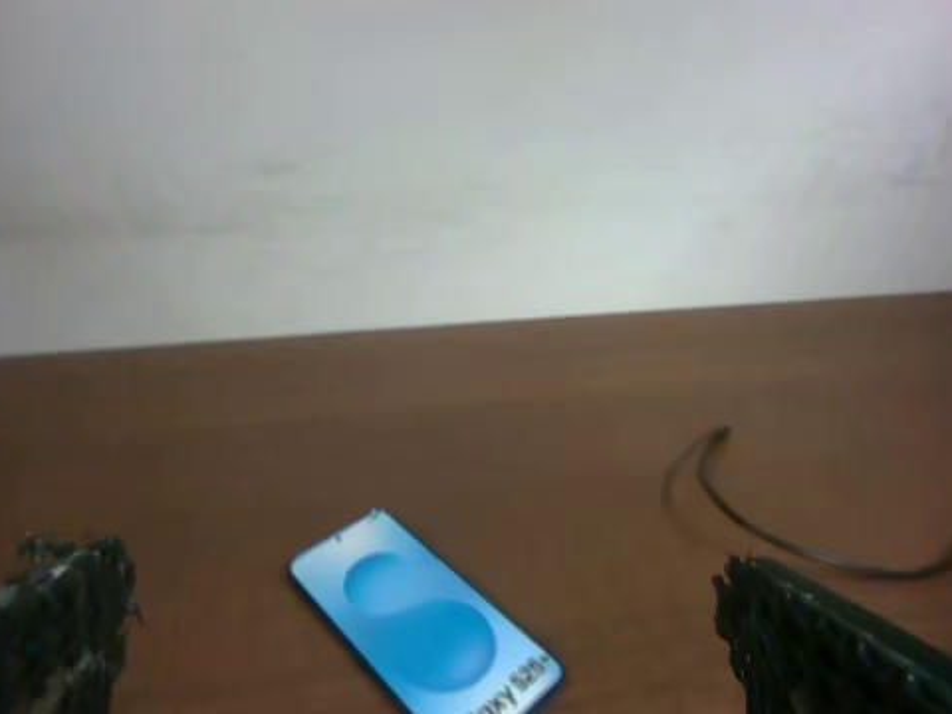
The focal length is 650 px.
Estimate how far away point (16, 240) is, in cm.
57.4
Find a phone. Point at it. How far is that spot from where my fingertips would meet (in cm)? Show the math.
Where the fingertips would meet: pixel (434, 586), depth ≈ 9.5 cm
Phone: pixel (453, 657), depth ≈ 33.2 cm
Forward = object depth - fingertip depth = 33.2 - 9.5 = 23.7 cm
Right of the fingertips ≈ 0.7 cm
Down from the fingertips ≈ 12.1 cm
Straight-line distance = √(forward² + right² + down²) = √(23.7² + 0.7² + 12.1²) = 26.6 cm
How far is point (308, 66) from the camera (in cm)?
53.8
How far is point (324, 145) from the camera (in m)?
0.571
